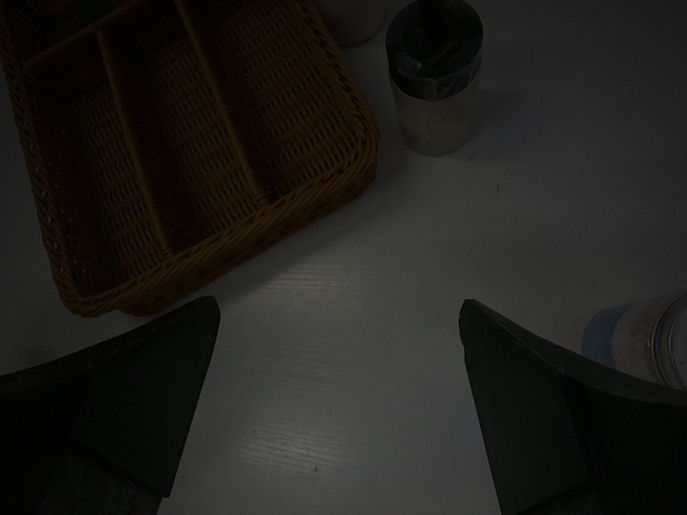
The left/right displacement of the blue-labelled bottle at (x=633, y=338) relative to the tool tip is 0.140 m to the right.
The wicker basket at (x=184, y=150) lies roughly 0.326 m from the fingertips.
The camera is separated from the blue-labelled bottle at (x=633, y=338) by 0.200 m.
